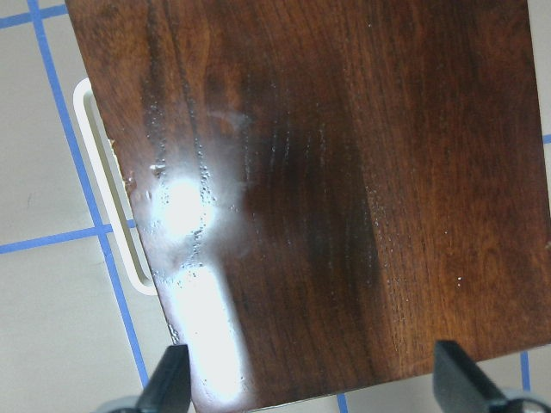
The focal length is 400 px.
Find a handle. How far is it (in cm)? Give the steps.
Position in the image: (140, 281)
Endpoints: (78, 84), (144, 293)
Apparent size = sqrt((144 - 78)^2 + (293 - 84)^2) = 219 px
True size: about 16.1 cm
Depth = focal length * true size / apparent size = 400 * 16.1 / 219 = 29.4 cm
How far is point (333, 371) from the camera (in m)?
0.275
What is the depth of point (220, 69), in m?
0.234
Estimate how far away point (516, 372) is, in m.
0.515
